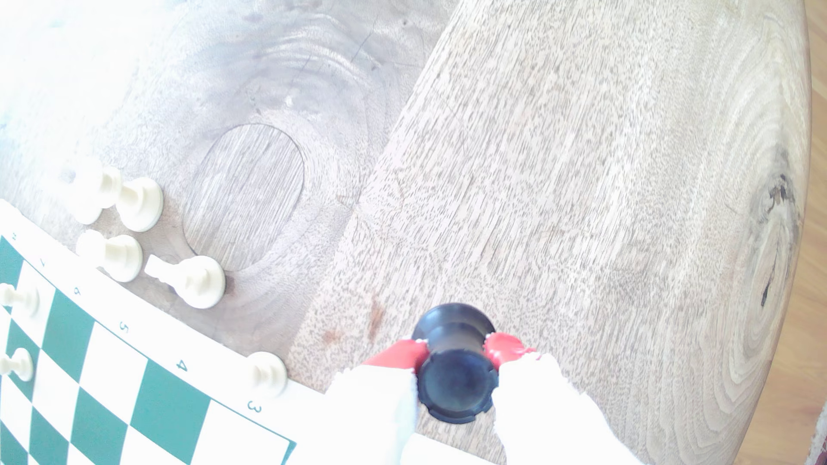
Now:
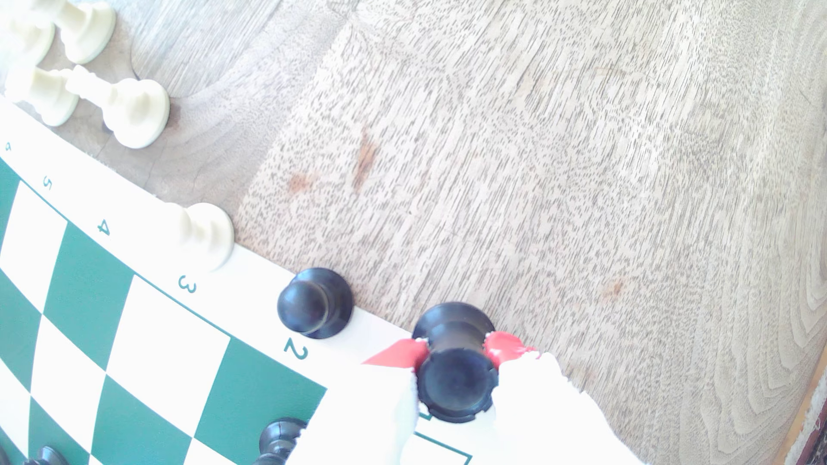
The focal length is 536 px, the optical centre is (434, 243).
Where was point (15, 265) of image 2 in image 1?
[99, 388]
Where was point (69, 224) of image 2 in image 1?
[149, 360]
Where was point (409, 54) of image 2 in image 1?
[401, 238]
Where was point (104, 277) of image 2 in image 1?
[185, 400]
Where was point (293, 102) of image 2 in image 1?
[320, 278]
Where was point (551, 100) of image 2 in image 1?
[506, 263]
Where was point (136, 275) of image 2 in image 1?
[212, 400]
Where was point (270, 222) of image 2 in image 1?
[312, 364]
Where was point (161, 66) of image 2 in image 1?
[212, 243]
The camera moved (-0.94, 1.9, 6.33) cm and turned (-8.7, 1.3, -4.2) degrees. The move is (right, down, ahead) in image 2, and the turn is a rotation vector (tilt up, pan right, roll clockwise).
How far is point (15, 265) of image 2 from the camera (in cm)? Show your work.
In image 1: (99, 388)
Lens distortion: too large to triangulate
Depth by eye ≈ 13.7 cm
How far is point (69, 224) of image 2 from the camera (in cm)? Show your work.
In image 1: (149, 360)
Lens distortion: too large to triangulate
Depth by eye ≈ 13.9 cm
